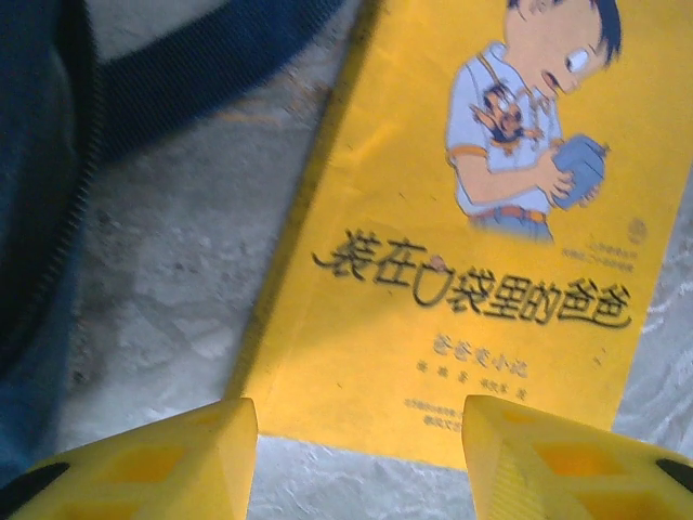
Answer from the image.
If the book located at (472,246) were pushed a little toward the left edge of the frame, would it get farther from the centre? no
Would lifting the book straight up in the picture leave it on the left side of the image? no
